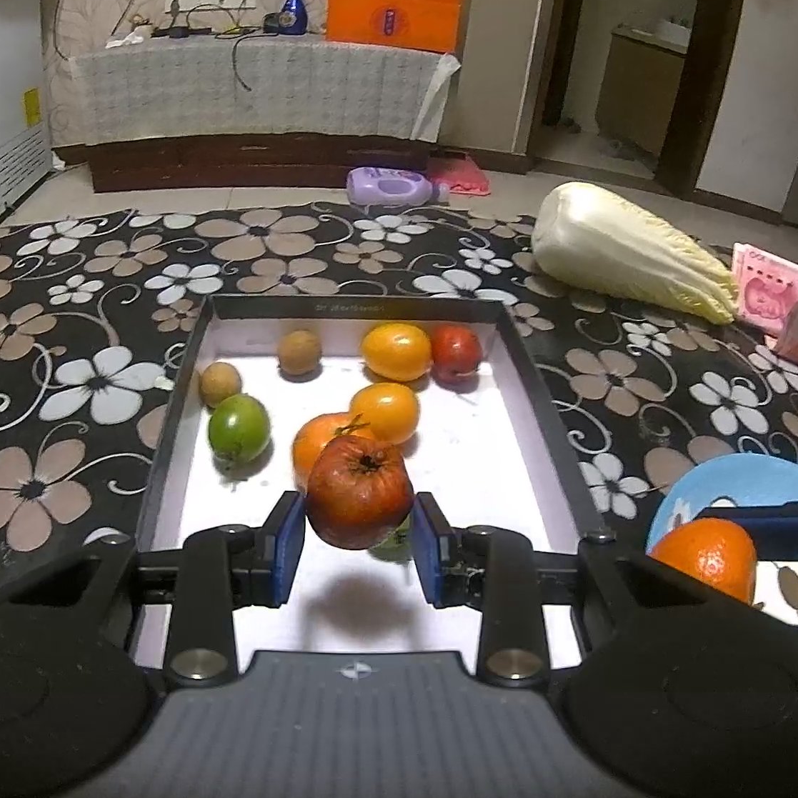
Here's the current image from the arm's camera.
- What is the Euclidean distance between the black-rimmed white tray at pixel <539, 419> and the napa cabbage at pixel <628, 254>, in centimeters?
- 21.0 cm.
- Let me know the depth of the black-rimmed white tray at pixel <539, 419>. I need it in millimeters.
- 253 mm.
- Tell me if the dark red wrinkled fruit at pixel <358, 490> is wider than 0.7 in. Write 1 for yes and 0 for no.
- 1
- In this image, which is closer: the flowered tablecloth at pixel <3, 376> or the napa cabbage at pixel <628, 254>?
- The flowered tablecloth.
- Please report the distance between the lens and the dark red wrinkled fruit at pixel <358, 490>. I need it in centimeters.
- 14.8 cm.
